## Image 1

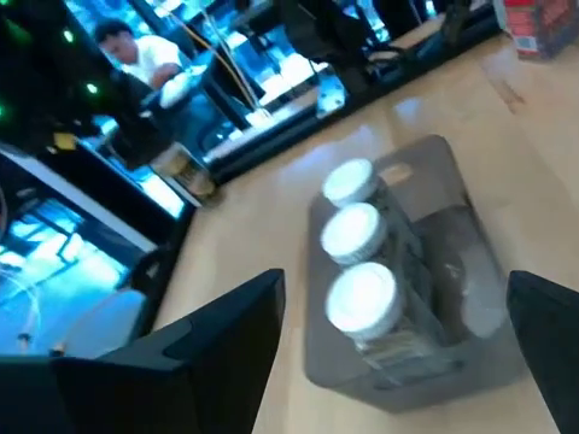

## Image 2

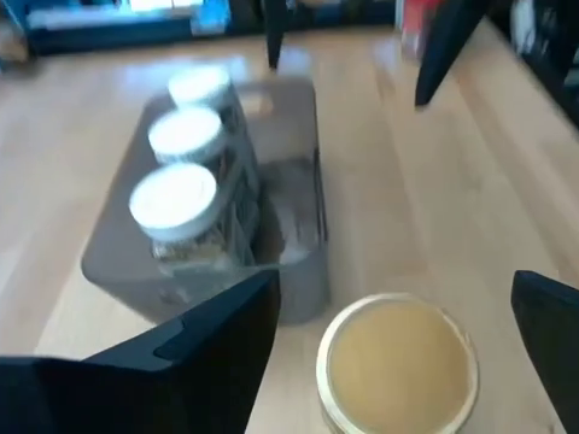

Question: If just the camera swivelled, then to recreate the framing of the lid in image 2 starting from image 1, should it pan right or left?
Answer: right

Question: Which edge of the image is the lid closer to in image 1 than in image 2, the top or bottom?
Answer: bottom

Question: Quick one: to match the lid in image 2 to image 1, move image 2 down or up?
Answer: down

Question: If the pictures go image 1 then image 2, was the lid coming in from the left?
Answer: no

